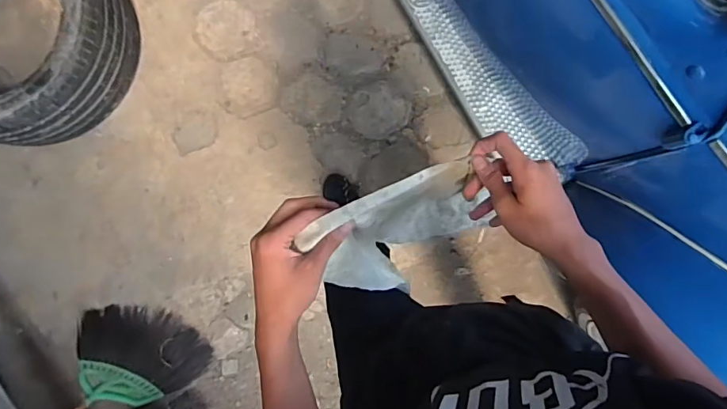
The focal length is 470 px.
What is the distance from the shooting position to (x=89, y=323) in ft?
4.809

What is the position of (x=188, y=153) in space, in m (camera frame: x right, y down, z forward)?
(-0.541, -0.162, 1.533)

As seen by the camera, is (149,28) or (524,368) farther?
(149,28)

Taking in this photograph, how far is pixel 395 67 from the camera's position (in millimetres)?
1474

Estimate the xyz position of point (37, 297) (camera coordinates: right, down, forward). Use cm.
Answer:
(-97.3, 28.0, 152.2)

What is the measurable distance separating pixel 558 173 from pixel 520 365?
2.974 ft

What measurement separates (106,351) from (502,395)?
140.4 centimetres

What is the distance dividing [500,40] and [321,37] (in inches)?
23.52

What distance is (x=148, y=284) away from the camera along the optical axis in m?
1.502

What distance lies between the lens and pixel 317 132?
4.889 feet

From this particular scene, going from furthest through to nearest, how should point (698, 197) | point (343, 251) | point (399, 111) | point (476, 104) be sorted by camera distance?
point (399, 111), point (476, 104), point (698, 197), point (343, 251)

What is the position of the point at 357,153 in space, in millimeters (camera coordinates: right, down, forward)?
(-13, -161, 1478)

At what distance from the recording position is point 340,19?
1.490 meters

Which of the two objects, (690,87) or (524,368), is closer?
(524,368)

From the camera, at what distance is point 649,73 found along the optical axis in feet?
2.253

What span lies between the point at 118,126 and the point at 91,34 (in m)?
0.308

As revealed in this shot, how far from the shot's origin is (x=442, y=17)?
1.272 metres

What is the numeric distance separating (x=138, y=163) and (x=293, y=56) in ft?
1.899

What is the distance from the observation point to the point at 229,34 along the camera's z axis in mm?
1515

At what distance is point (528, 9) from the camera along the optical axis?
3.387ft

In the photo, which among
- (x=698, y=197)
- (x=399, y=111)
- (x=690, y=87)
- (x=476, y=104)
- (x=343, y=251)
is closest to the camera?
(x=343, y=251)

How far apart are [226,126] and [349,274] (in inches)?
42.29

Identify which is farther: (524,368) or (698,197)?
(698,197)
